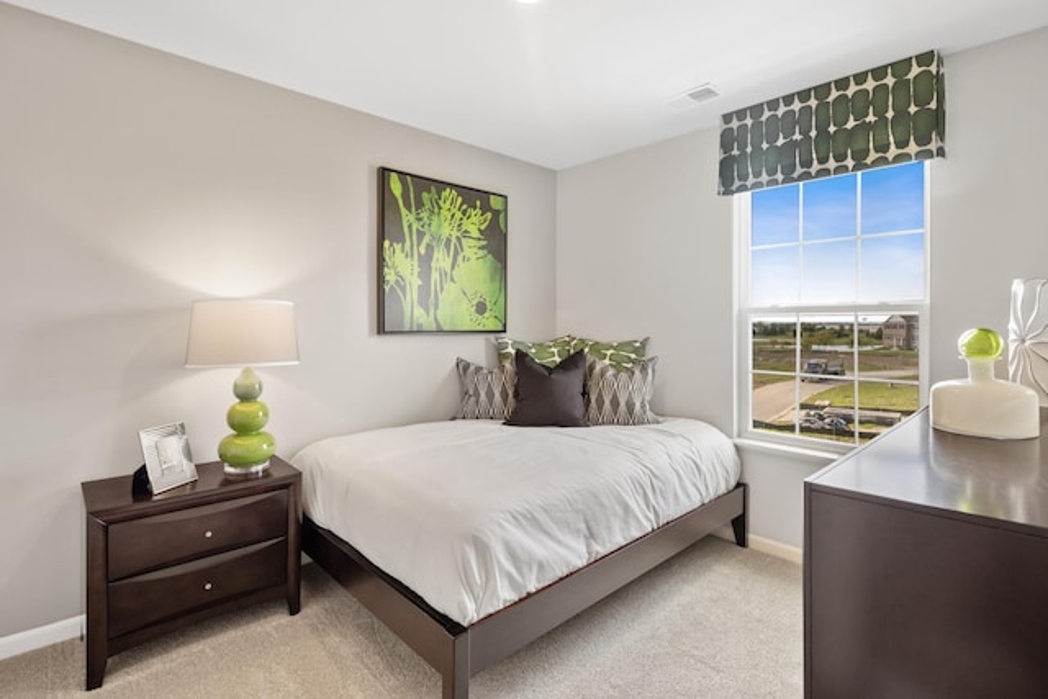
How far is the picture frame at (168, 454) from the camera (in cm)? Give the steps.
Opposite edges: (158, 425), (174, 488)
Physical size ≈ 25.5 cm
Size in the image = sqrt((174 - 158)^2 + (488 - 425)^2) = 65 px
Focal length ≈ 520 px
Depth = focal length * physical size / size in the image = 520 * 25.5 / 65 = 204.0 cm
